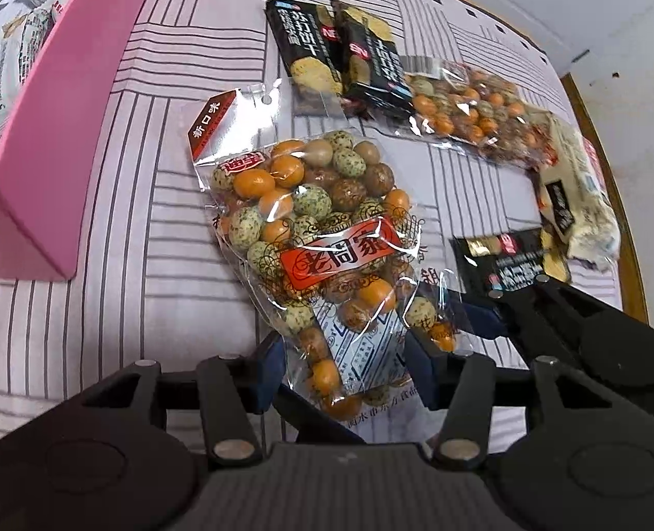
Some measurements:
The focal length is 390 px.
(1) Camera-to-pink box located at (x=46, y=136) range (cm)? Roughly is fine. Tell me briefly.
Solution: The pink box located at (x=46, y=136) sits about 10 cm away.
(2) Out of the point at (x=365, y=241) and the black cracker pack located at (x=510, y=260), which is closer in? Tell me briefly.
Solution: Going with the point at (x=365, y=241).
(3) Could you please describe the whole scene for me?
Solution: A dark gripper is positioned around a clear bag of round snacks in orange, brown and speckled green, with a red label bearing Chinese characters. Around it are several other snack packets, some of them black, and part of a pink box is at the left.
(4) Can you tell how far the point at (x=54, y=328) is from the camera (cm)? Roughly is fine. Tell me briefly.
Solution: The camera is 15 cm from the point at (x=54, y=328).
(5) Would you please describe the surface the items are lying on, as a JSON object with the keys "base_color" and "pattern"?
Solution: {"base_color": "white", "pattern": "dark stripes"}
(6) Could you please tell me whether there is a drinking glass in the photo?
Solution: No, there isn't one.
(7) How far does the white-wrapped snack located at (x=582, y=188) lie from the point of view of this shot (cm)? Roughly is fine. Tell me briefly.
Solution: Somewhere near 29 cm.
